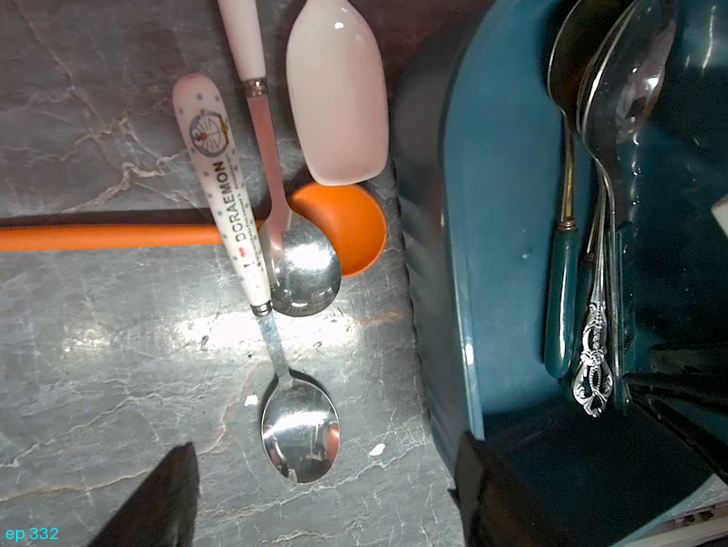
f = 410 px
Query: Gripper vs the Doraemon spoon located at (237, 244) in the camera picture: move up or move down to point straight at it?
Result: Up.
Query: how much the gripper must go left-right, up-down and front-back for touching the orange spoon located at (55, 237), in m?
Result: 0.097 m left, 0.022 m up, 0.065 m forward.
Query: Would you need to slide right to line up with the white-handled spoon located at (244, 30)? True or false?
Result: False.
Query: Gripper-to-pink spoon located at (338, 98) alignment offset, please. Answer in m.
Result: 0.003 m right, 0.061 m up.
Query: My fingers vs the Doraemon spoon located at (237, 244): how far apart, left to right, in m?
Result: 0.033 m left.
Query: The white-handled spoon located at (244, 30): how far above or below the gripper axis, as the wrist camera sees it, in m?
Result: 0.083 m up.
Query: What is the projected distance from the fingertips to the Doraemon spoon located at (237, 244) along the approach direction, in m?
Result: 0.068 m.
